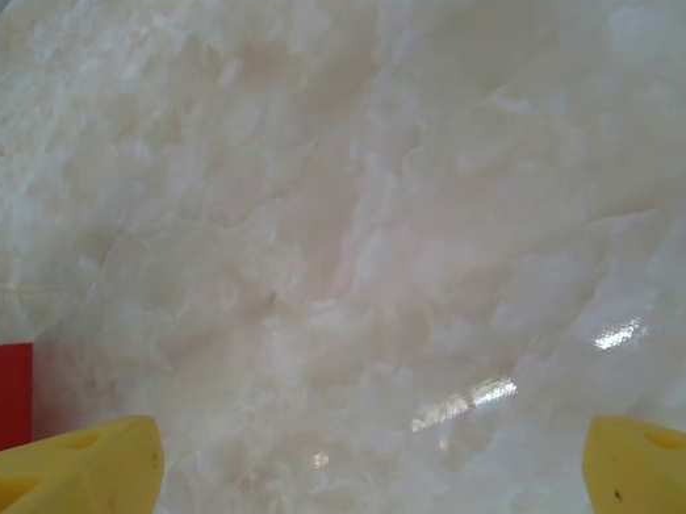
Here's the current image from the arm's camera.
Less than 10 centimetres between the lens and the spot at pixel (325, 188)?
No
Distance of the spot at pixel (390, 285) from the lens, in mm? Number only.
223
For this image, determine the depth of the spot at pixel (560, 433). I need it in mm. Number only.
183
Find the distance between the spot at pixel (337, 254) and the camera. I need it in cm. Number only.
23.8
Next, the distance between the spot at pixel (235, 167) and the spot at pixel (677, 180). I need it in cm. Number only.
20.2
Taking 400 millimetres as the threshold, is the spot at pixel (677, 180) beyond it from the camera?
No
